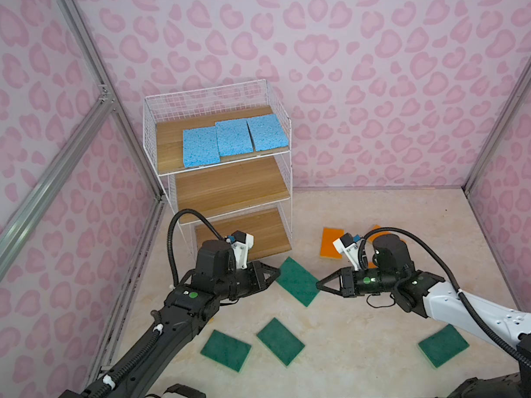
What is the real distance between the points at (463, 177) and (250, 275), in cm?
94.4
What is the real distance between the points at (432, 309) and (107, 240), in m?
0.903
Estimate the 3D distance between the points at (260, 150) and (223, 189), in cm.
20.9
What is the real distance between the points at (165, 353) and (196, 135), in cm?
46.9
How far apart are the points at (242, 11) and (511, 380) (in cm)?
96.6
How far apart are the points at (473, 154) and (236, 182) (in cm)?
83.9
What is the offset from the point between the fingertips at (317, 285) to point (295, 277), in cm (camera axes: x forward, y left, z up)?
0.7, 5.3, 1.8
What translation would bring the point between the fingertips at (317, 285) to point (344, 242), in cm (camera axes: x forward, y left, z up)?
-2.0, -6.4, 10.5
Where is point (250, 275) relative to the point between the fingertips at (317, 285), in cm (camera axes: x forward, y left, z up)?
-7.5, 15.0, 3.7
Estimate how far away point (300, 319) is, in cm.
90.3
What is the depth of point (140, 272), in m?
1.037
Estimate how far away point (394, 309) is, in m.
0.930
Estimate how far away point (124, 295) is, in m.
1.014
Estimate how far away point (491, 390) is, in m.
0.563
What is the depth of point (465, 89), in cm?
97.1
